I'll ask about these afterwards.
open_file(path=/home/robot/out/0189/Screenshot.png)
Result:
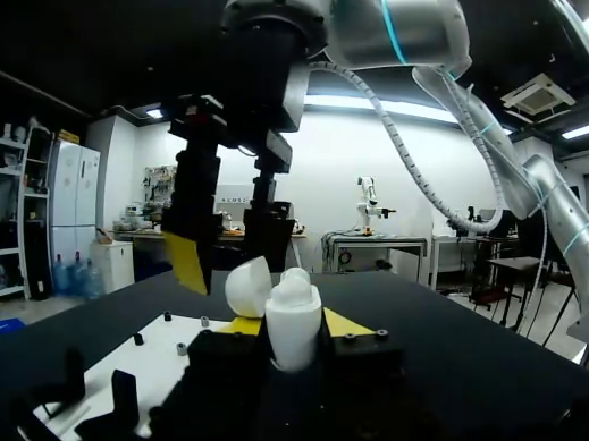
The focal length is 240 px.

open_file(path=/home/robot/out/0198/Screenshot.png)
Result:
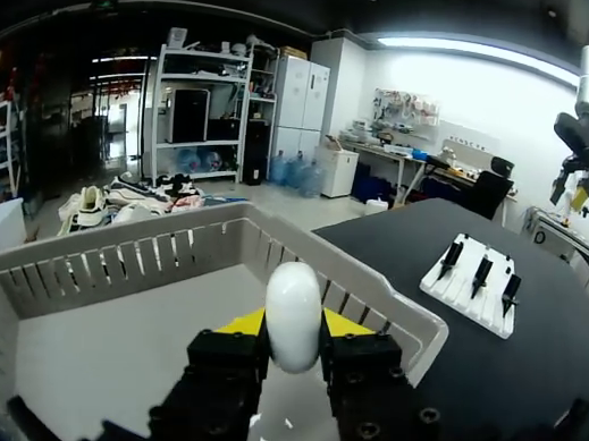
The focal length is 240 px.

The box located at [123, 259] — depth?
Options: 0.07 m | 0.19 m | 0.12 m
0.19 m

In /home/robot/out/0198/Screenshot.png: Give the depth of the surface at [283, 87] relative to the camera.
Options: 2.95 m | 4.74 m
2.95 m

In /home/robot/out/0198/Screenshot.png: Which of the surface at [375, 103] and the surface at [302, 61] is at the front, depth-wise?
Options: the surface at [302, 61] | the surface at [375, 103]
the surface at [302, 61]

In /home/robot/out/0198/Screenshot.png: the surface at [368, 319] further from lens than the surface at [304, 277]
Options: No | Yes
Yes

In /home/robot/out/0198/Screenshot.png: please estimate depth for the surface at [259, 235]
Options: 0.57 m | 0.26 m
0.26 m

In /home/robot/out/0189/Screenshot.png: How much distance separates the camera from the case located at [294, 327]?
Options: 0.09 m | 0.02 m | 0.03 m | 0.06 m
0.09 m

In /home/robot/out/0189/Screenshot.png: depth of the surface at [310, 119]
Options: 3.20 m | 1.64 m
3.20 m

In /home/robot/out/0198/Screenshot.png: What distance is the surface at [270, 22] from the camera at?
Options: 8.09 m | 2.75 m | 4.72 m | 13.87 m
2.75 m

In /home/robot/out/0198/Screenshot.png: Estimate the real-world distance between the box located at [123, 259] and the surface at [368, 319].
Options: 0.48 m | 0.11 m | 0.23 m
0.23 m

